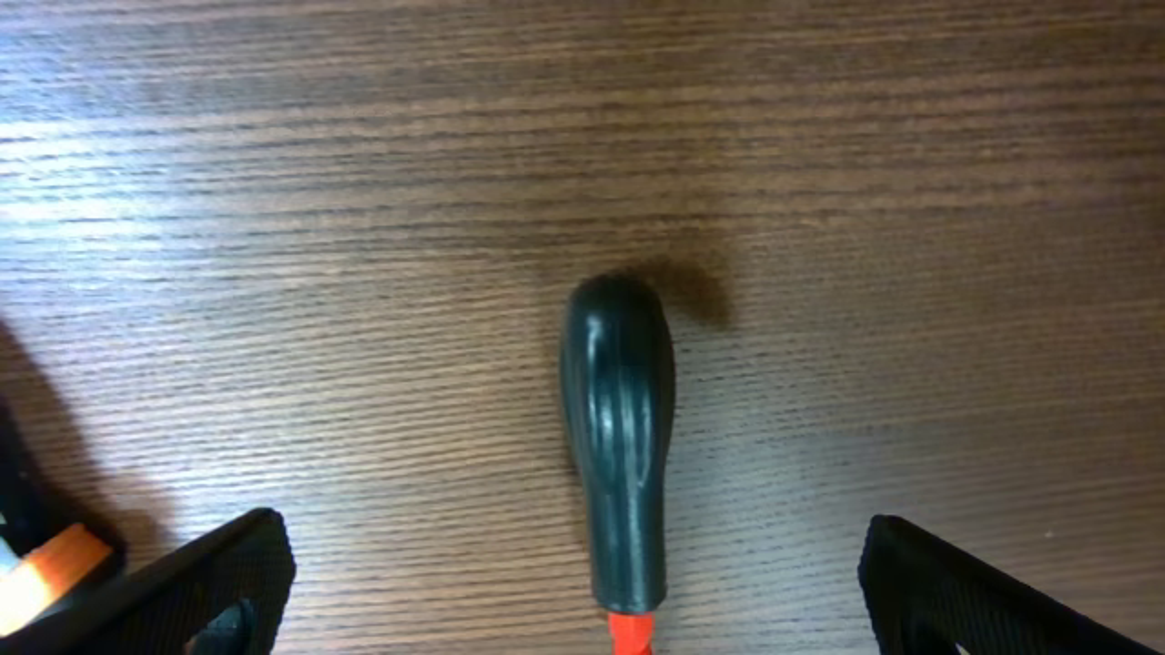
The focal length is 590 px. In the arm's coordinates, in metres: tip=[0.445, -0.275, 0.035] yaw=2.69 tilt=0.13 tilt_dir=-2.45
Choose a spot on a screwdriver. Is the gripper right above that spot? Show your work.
Screwdriver: at (616, 364)
Spot straight below the gripper: (569, 455)
Gap right in the picture ≈ 0.008 m
Gap up in the picture ≈ 0.020 m
Picture right, in the arm's axes = (cos(yaw), sin(yaw)) = (cos(2.69), sin(2.69)) = (-0.900, 0.436)
Picture up, in the arm's axes = (-sin(yaw), cos(yaw)) = (-0.436, -0.900)
Move = gap right * picture right + gap up * picture up = 0.008 * (-0.900, 0.436) + 0.020 * (-0.436, -0.900) = (-0.016, -0.015) m
Target = tip + move = (0.445, -0.275) + (-0.016, -0.015) = (0.429, -0.290) m
Distance to move = sqrt((-0.016)^2 + (-0.015)^2) = 0.022 m
Lined up (within 0.02 m)? 0.022 >= 0.02, so no
